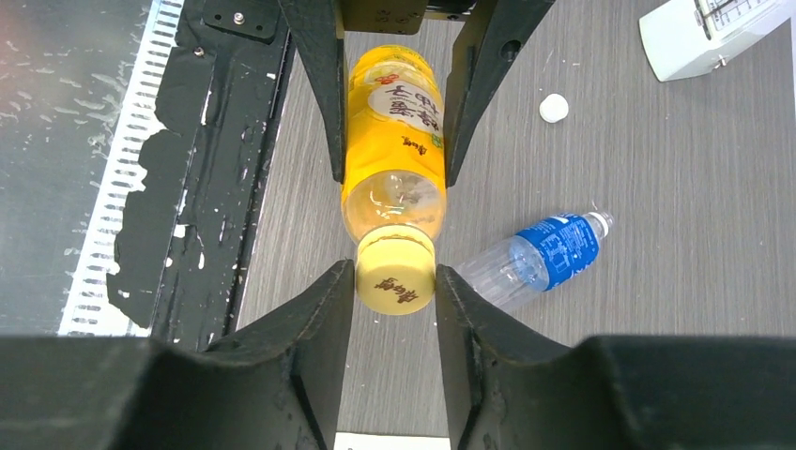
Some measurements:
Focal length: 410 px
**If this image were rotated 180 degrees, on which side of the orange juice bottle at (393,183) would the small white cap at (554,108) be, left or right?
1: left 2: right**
1

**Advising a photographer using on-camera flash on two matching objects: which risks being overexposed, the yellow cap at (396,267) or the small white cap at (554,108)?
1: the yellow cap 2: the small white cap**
1

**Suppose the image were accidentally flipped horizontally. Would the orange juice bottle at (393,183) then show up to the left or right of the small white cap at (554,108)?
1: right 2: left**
1

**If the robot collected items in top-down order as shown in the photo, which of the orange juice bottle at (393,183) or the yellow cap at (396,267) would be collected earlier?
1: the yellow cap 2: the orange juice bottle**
2

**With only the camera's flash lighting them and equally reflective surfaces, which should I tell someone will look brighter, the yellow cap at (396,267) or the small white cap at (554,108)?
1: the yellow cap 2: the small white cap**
1

